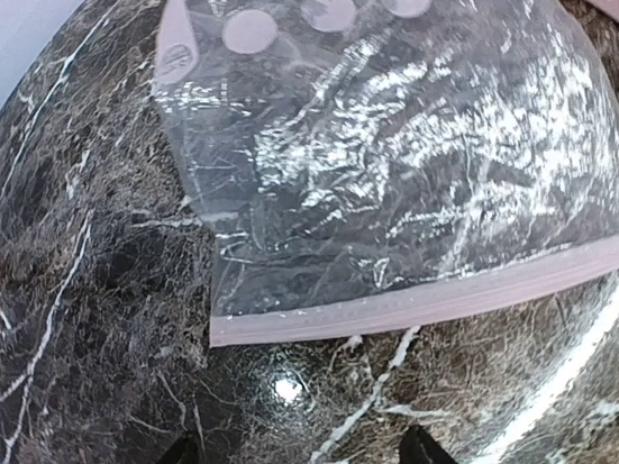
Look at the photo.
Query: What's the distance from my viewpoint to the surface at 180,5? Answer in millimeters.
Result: 167 millimeters.
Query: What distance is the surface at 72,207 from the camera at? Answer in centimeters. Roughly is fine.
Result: 28 centimeters.
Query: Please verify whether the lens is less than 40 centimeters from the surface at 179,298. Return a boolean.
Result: True
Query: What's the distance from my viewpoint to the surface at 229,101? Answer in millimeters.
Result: 186 millimeters.
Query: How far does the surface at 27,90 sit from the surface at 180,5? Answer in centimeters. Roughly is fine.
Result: 33 centimeters.
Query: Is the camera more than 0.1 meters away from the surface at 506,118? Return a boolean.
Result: True
